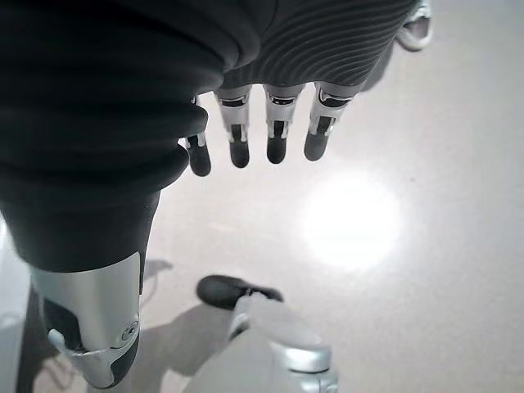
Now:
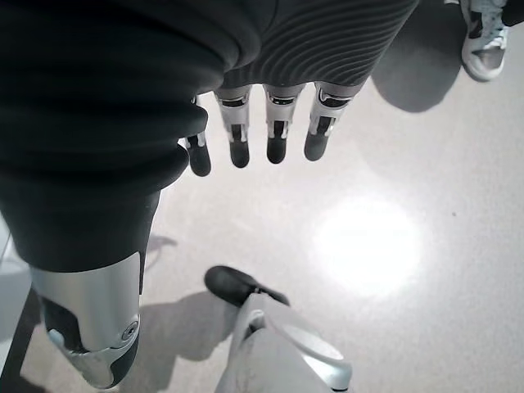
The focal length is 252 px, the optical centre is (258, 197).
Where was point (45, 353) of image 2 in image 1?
out of view
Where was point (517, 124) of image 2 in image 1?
[454, 85]
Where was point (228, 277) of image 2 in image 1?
[219, 284]
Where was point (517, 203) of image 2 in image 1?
[467, 157]
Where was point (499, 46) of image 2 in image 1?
[423, 15]
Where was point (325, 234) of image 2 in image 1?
[302, 223]
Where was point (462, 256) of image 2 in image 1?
[428, 216]
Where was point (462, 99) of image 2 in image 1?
[400, 71]
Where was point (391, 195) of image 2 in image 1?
[355, 173]
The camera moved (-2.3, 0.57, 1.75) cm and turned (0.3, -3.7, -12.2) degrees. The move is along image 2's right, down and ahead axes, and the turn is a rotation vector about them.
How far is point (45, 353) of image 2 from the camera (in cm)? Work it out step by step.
Match in image 1: out of view, so can't triangulate
Estimated depth ≈ 51.8 cm
